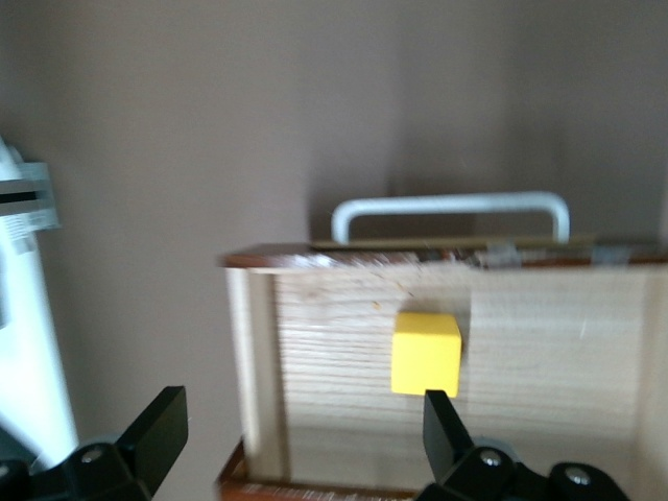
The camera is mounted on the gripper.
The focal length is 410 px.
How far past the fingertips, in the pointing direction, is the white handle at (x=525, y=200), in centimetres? About 13.0 centimetres
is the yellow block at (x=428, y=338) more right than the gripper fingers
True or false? True
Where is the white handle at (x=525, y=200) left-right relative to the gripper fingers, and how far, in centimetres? 14.6 centimetres right
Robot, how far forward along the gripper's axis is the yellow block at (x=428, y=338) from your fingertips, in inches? About 5.2 inches
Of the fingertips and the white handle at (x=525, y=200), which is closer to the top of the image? The white handle at (x=525, y=200)
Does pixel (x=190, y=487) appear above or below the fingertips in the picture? Below
